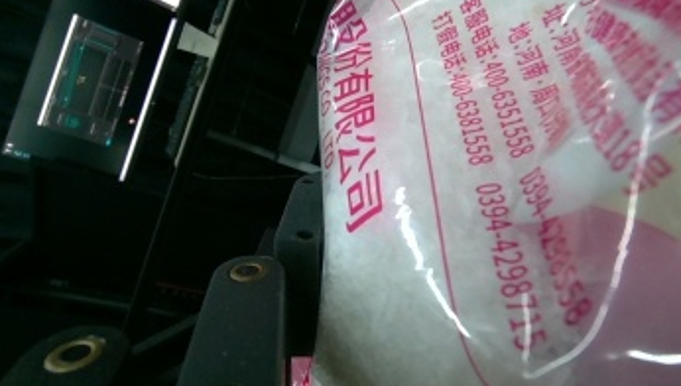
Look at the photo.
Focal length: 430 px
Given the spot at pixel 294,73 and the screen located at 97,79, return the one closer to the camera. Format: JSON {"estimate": "screen located at 97,79"}
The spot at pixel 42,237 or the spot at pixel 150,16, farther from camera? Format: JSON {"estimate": "spot at pixel 42,237"}
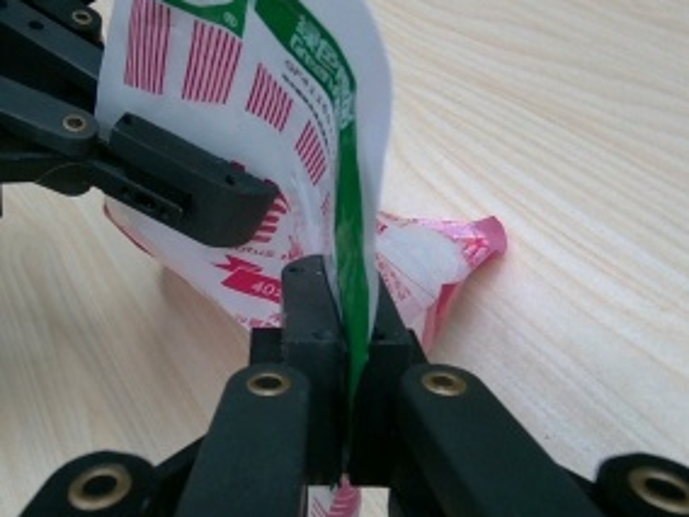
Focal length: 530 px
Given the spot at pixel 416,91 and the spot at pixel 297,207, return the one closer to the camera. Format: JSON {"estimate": "spot at pixel 297,207"}
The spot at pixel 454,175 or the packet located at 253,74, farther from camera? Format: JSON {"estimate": "spot at pixel 454,175"}
